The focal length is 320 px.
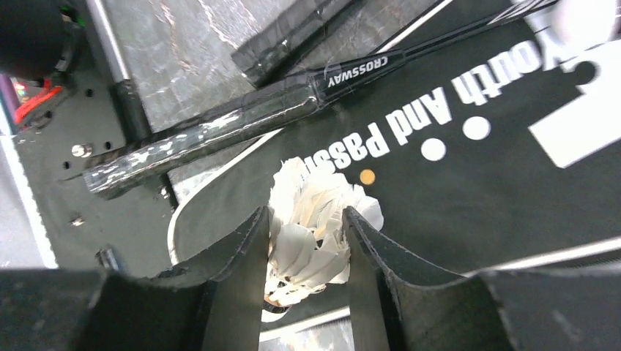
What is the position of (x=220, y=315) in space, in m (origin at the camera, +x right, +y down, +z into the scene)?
(-0.018, 0.028, 0.063)

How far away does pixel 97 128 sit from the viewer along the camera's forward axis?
22.4 centimetres

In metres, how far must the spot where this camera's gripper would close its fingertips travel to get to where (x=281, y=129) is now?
0.062

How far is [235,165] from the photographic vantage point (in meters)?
0.196

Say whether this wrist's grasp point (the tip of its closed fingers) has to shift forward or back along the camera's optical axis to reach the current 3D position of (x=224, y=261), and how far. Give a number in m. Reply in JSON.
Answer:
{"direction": "back", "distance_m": 0.066}

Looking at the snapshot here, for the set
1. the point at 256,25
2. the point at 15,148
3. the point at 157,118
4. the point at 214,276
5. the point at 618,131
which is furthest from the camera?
the point at 15,148

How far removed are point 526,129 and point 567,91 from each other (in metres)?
0.025

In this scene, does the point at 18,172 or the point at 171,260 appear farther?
the point at 18,172

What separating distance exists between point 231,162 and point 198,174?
3.2cm

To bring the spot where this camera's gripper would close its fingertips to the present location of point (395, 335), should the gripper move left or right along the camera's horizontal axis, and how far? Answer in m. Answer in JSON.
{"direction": "right", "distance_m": 0.018}

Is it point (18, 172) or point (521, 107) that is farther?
point (18, 172)

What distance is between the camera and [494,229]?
6.57 inches

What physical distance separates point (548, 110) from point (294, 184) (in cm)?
13.3

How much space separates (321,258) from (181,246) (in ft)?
0.367

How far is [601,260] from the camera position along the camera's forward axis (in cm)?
15.6

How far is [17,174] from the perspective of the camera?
252 millimetres

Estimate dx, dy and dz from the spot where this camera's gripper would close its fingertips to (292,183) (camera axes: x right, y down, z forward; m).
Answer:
(-0.007, -0.013, 0.014)

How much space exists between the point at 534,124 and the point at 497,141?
0.019m

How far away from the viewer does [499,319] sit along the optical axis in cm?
3.1

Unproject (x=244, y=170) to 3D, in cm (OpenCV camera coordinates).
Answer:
(-3.9, -0.4, 19.4)

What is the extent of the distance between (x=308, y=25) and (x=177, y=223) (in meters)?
0.147

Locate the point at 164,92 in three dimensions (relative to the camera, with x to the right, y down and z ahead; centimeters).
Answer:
(-10.1, -5.9, 22.0)

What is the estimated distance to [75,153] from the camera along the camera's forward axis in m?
0.230

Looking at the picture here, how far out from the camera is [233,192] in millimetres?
196

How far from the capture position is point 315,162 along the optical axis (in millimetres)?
187

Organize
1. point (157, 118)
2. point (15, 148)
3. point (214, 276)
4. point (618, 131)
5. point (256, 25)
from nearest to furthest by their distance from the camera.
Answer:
point (214, 276)
point (618, 131)
point (256, 25)
point (157, 118)
point (15, 148)
